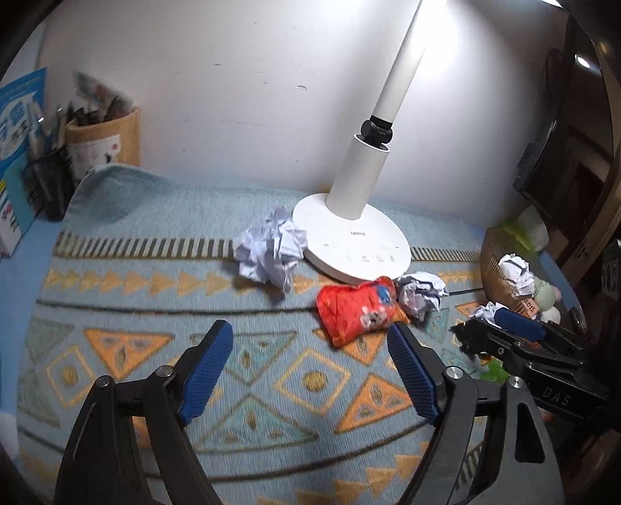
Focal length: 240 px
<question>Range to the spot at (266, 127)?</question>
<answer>about 260 mm</answer>
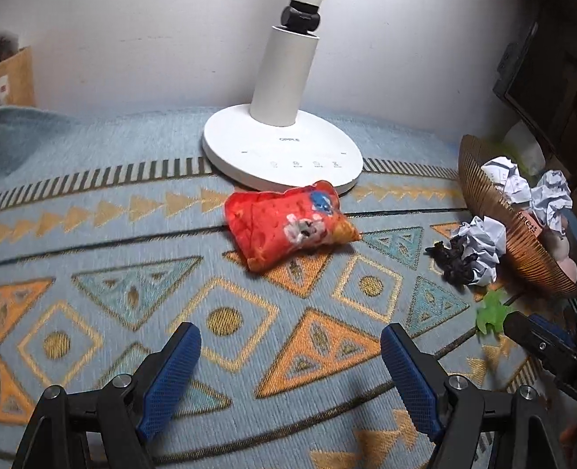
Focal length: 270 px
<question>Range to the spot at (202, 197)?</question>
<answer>about 191 mm</answer>
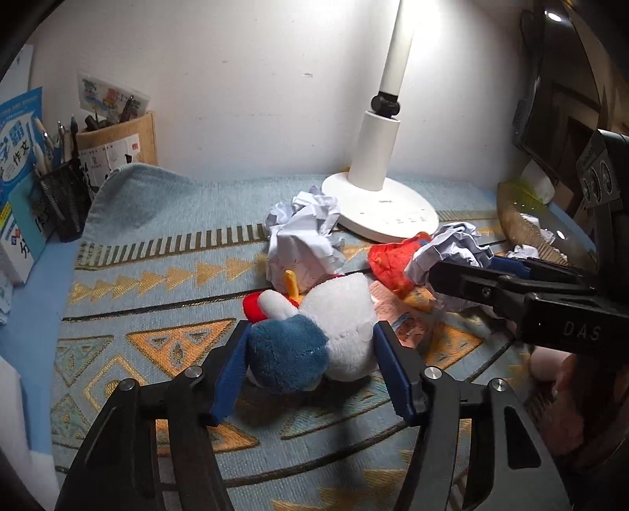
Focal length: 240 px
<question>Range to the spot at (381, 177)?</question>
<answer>about 291 mm</answer>
